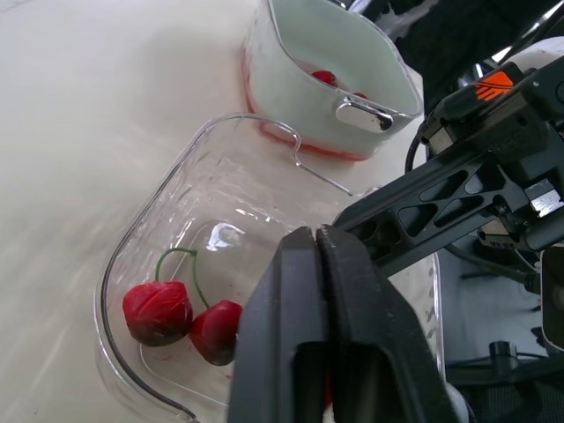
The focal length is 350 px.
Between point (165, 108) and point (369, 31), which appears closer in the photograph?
point (165, 108)

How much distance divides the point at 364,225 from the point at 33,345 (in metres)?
0.15

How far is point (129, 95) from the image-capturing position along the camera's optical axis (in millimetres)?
252

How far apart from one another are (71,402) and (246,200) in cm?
15.0

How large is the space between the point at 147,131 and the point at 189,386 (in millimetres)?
166

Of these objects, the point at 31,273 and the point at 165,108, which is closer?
the point at 31,273

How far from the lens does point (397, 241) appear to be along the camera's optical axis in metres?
0.12

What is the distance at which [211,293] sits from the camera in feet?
0.66

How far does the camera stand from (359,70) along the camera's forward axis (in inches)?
15.33

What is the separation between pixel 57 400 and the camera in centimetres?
14.5

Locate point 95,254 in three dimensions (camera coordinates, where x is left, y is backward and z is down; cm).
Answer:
(9.8, -18.1, 2.2)

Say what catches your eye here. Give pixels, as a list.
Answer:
- white colander (322,74)

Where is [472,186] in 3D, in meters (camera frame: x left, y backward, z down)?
(-0.065, -0.118, -0.009)

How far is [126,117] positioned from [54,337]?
14.9 centimetres

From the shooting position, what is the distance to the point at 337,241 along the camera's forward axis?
3.13 inches

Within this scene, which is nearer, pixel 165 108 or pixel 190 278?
pixel 190 278

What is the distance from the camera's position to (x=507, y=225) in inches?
4.85

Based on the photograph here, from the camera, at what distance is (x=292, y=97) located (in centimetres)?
26.7
